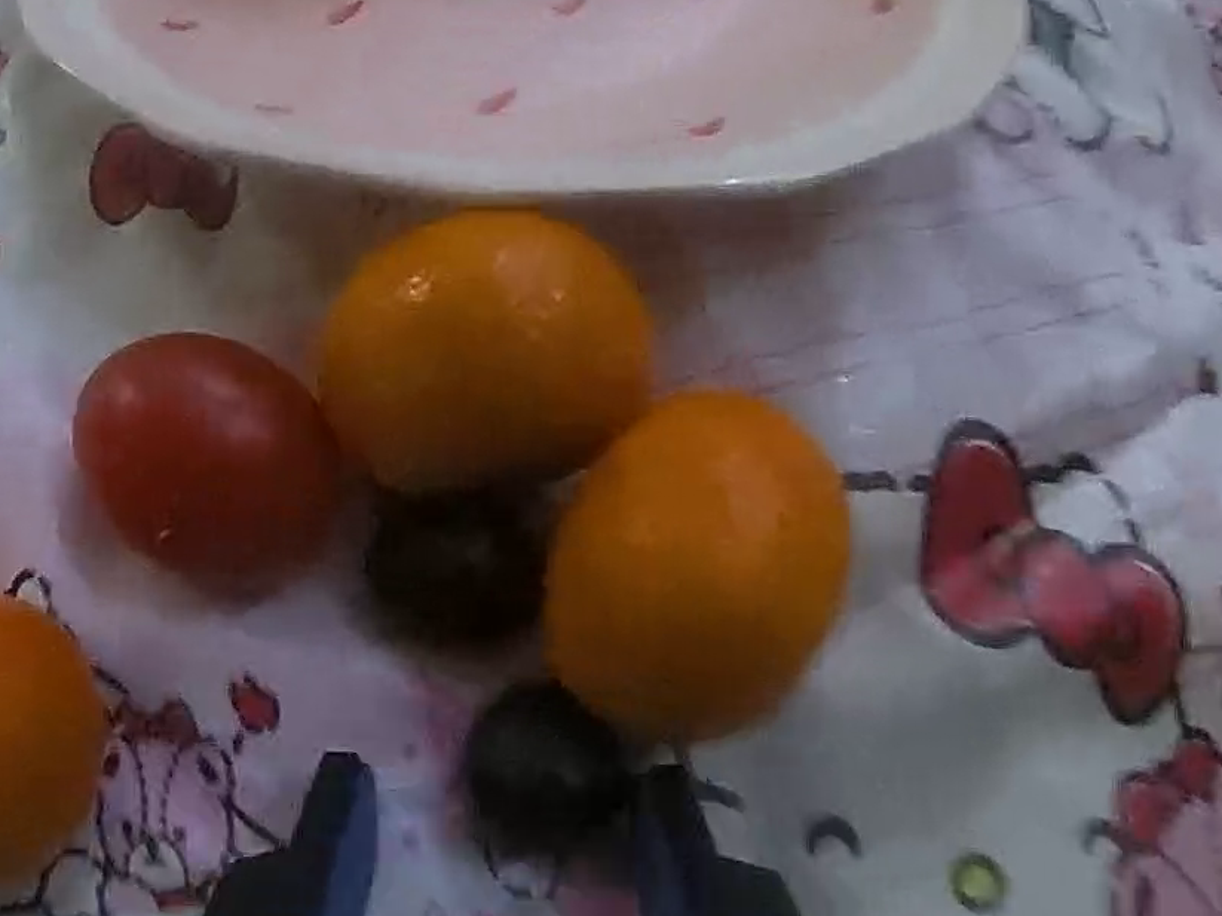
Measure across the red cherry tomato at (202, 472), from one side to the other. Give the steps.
Physical size ≈ 3.1 cm
Opposite edges: (148, 560), (272, 361)
Apparent size = √((272 - 148)² + (560 - 361)²) = 234 px
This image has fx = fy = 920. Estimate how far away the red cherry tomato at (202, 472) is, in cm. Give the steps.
Depth = focal length · physical size / apparent size = 920 · 3.1 / 234 = 12.2 cm
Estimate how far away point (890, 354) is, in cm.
13.7
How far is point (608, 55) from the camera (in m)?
0.152
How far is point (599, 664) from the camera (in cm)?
10.5
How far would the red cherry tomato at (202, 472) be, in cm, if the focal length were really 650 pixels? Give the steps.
Depth = focal length · physical size / apparent size = 650 · 3.1 / 234 = 8.6 cm
